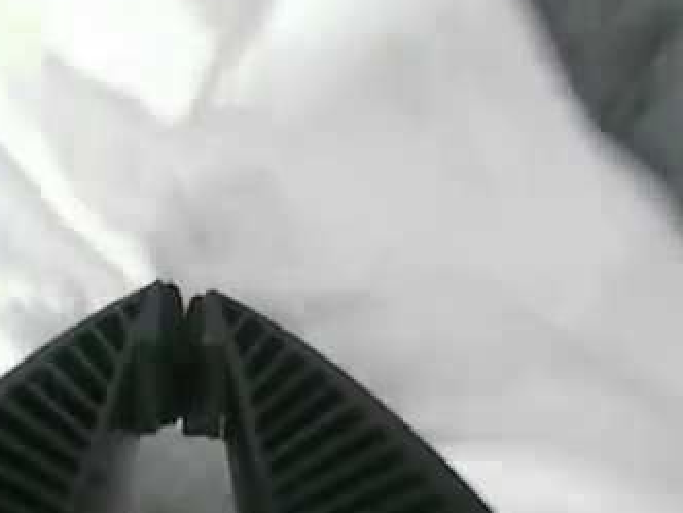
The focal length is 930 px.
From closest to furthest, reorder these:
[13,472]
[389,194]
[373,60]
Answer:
[13,472] < [373,60] < [389,194]

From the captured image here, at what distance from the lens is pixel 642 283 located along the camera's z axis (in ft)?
0.556

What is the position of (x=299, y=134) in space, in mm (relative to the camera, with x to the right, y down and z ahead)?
(-7, -20, 149)

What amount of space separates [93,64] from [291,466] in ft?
0.242

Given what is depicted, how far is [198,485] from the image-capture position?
23.6 cm

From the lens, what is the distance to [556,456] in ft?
0.615

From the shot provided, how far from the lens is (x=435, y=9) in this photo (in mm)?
131

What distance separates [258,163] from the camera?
15.4cm

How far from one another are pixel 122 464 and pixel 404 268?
6.9 cm

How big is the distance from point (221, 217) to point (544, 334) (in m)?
0.063

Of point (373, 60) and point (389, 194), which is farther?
point (389, 194)

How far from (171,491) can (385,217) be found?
11.4 cm

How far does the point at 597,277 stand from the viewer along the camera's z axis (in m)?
0.168

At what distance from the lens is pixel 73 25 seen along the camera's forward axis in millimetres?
135

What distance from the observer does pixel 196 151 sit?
6.00 inches

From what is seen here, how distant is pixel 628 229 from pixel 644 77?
0.031m

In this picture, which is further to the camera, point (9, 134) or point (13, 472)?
point (9, 134)

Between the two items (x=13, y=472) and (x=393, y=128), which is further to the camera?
(x=393, y=128)

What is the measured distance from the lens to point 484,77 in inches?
5.52

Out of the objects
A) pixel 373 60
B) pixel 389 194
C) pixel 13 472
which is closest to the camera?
pixel 13 472

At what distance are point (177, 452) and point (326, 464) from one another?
0.134 meters

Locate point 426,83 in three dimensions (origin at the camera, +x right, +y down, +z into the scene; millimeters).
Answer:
(13, -26, 142)

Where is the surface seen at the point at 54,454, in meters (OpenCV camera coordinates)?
(-0.030, 0.021, 0.097)
